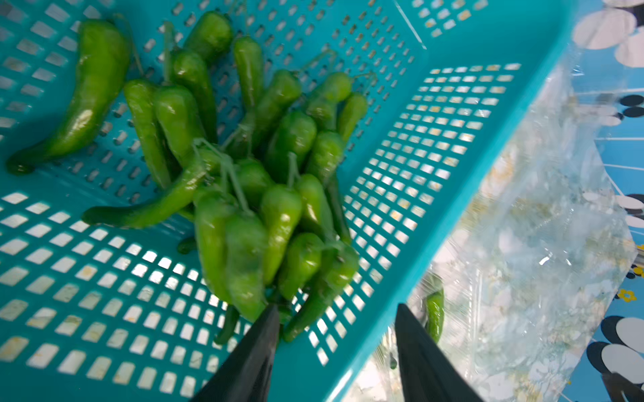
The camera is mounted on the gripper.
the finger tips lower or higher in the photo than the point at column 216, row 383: higher
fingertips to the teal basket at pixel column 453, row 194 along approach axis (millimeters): 76
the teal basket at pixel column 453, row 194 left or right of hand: right
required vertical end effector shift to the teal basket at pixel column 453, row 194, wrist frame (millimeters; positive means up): +15
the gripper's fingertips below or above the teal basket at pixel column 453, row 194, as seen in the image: below
